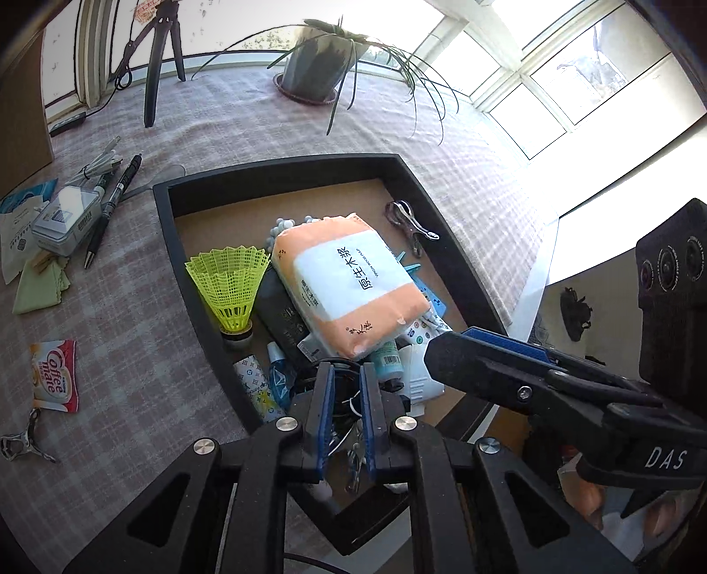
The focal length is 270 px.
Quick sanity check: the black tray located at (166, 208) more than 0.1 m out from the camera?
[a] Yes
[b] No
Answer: [a]
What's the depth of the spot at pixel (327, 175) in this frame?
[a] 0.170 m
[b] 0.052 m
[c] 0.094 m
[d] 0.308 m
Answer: [d]
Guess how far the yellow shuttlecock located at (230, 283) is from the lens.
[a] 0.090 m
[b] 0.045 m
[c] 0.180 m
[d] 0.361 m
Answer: [c]
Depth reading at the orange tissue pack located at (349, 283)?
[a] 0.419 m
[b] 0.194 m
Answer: [b]
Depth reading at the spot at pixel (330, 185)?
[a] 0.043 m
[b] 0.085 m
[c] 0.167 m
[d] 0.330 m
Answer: [d]
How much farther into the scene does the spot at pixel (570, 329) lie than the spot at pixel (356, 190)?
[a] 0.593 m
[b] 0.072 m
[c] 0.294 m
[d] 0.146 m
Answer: [a]
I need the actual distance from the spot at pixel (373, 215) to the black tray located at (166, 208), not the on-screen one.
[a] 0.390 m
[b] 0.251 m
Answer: [b]
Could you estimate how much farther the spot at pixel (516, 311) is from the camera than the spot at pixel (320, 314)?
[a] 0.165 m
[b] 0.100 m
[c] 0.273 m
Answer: [c]
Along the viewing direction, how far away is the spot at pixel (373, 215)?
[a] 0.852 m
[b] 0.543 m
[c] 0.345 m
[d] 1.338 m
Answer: [c]
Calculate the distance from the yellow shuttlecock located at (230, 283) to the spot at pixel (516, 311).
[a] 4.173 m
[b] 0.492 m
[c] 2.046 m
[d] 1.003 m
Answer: [b]
